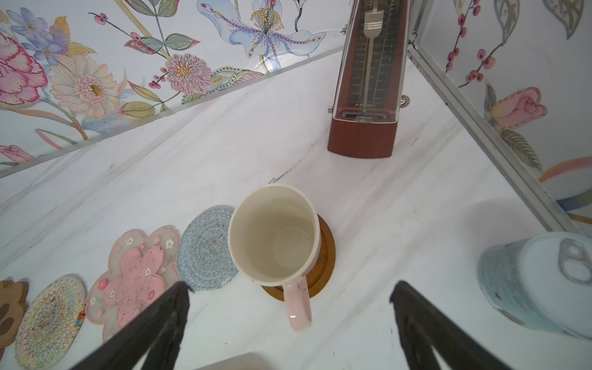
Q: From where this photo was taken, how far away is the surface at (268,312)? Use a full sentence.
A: Looking through the camera, the surface at (268,312) is about 25.0 centimetres away.
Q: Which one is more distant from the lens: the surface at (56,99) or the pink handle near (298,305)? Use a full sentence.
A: Between the surface at (56,99) and the pink handle near (298,305), the one lying at greater depth is the surface at (56,99).
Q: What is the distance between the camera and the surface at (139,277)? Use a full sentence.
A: The depth of the surface at (139,277) is 29.8 centimetres.
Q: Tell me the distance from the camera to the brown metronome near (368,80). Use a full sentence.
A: By my estimate, the brown metronome near (368,80) is 22.5 centimetres from the camera.
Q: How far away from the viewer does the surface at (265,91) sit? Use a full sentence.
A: The z-distance from the camera to the surface at (265,91) is 40.9 centimetres.
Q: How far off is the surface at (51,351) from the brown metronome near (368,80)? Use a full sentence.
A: The distance from the brown metronome near (368,80) to the surface at (51,351) is 51.7 centimetres.
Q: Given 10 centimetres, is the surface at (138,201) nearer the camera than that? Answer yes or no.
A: No
